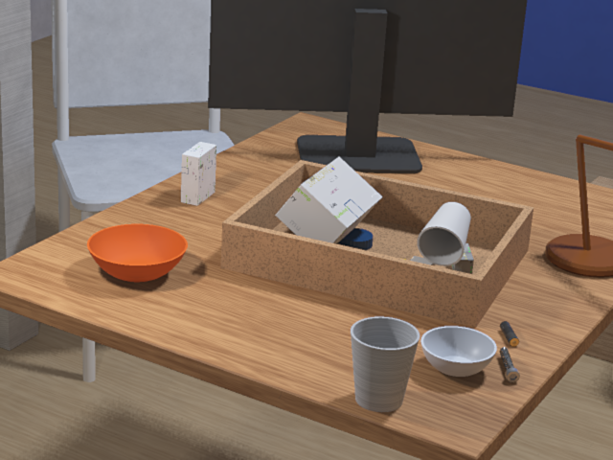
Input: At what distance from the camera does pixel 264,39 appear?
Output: about 2.45 meters
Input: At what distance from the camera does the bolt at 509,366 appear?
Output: about 1.83 meters
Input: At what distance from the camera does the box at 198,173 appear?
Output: about 2.27 meters
